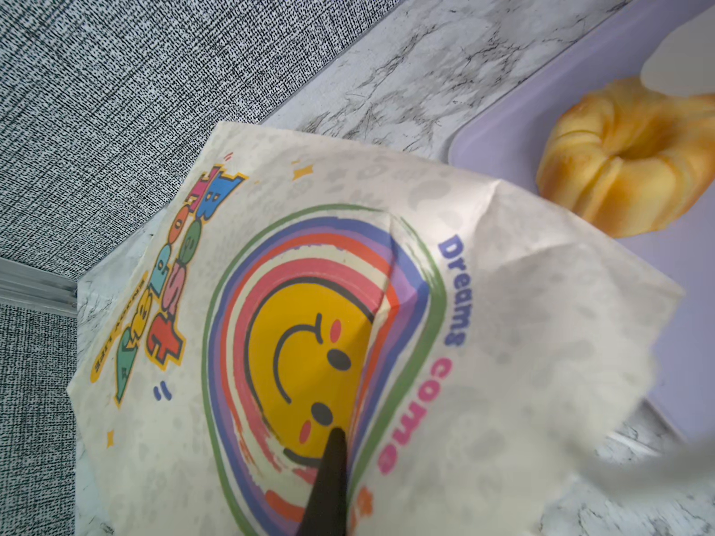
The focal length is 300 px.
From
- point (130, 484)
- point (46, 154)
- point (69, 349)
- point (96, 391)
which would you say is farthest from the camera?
point (69, 349)

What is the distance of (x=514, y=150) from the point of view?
24.5 centimetres

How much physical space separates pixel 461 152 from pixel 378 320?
220 mm

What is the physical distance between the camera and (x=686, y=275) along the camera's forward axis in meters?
0.186

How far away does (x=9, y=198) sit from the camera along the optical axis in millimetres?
345

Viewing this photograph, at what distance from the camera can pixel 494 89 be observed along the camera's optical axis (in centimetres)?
27.1

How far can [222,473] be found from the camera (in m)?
0.098

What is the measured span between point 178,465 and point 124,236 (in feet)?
1.516

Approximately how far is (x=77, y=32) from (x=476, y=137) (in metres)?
0.398

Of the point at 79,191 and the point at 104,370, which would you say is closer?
the point at 104,370

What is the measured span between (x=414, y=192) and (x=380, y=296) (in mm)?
32

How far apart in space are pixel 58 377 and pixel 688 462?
0.649m

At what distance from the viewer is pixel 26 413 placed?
1.156ft

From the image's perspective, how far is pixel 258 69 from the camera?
1.248 feet

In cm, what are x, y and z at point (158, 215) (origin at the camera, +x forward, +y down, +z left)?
(41.7, -7.1, 29.0)

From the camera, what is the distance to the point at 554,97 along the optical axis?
9.80 inches

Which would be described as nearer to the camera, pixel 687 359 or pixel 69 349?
pixel 687 359

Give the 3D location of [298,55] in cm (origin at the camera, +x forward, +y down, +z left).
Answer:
(38.8, -25.9, 7.8)

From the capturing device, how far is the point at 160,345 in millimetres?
129

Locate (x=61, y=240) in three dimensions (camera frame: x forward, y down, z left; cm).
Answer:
(40.9, -3.8, 43.4)

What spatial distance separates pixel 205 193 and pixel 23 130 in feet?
1.143

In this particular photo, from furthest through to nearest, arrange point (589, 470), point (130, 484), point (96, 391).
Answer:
point (589, 470)
point (96, 391)
point (130, 484)

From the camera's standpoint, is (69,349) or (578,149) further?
(69,349)
